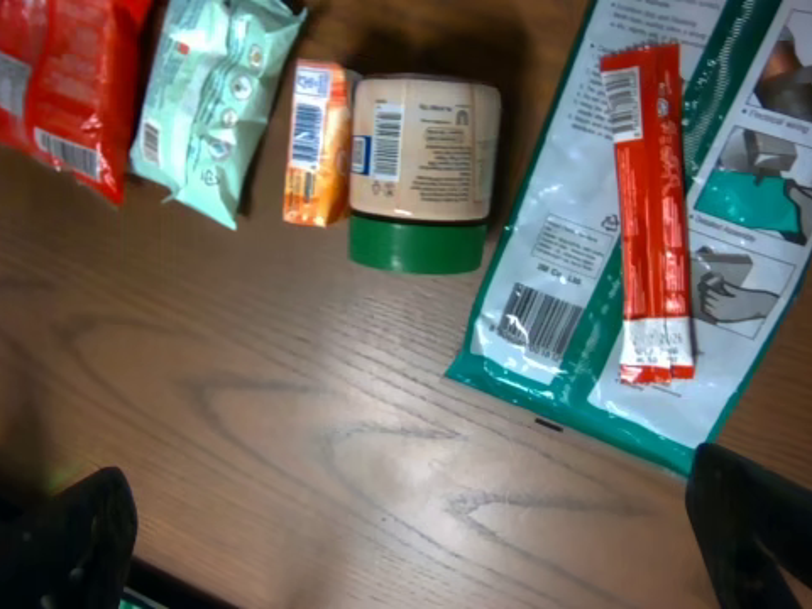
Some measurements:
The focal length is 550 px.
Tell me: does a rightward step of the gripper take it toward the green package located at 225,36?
nope
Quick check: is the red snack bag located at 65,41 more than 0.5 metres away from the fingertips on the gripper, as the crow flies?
nope
